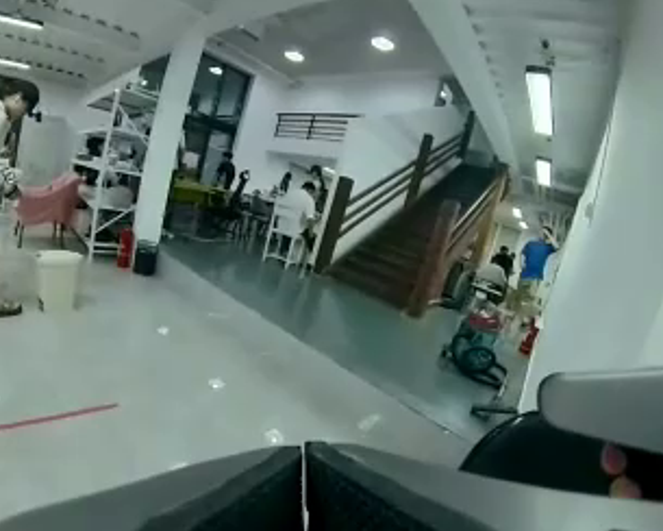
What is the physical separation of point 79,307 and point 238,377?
1.345 metres

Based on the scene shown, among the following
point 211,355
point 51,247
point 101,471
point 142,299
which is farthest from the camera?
point 51,247

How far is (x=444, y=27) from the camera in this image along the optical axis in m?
2.103

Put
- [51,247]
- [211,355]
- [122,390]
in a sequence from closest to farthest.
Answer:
[122,390], [211,355], [51,247]

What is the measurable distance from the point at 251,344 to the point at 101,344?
102.1 cm

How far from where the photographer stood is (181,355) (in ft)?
6.274

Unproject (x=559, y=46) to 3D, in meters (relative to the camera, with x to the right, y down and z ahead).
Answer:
(1.793, -1.704, 2.071)

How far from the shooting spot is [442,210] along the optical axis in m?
3.344

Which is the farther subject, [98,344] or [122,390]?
[98,344]

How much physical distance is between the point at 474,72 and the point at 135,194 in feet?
12.165

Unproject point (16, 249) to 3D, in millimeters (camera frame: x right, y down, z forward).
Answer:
(-3335, -228, 2618)

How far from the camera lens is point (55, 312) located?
5.966 feet

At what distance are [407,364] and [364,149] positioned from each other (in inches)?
121.70

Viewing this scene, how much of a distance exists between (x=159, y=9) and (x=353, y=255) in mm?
3890

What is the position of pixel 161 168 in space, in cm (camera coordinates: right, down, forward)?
(-178.1, -105.5, 317.1)

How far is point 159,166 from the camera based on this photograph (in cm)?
315.3

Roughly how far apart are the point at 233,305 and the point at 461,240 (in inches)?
117.58

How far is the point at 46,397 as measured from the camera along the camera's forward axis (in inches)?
44.22

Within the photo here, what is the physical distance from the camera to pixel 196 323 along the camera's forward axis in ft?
7.959

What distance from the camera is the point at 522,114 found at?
3.444m

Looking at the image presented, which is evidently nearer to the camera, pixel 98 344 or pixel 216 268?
pixel 98 344

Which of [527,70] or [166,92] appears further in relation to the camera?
[166,92]

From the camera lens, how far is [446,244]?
3.381 meters
